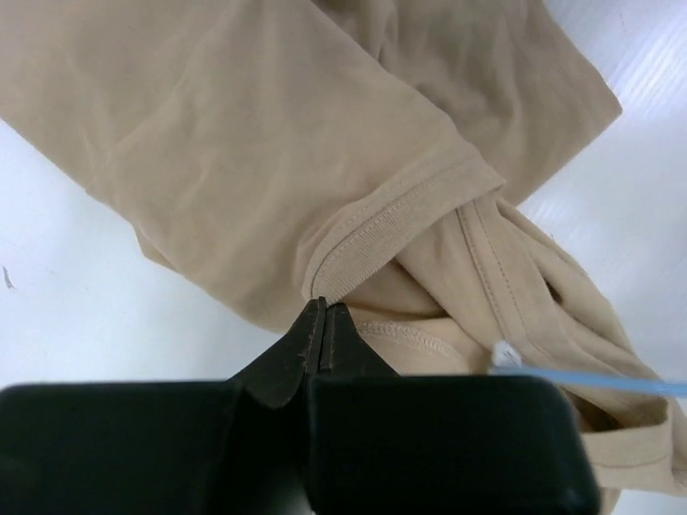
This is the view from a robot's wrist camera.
- Please tell me whether the point at (158, 343) or the point at (260, 236) is farther from the camera.
= point at (158, 343)
- Please tell me whether the point at (24, 161) or the point at (42, 28) is farther from the camera.
= point at (24, 161)
- Please tell me whether the point at (474, 21) or the point at (231, 354) is farther from the camera.
= point at (231, 354)
- Tell me the distance from the viewpoint to the point at (30, 281). Give it in millimetres. Leave out the unit.
= 251
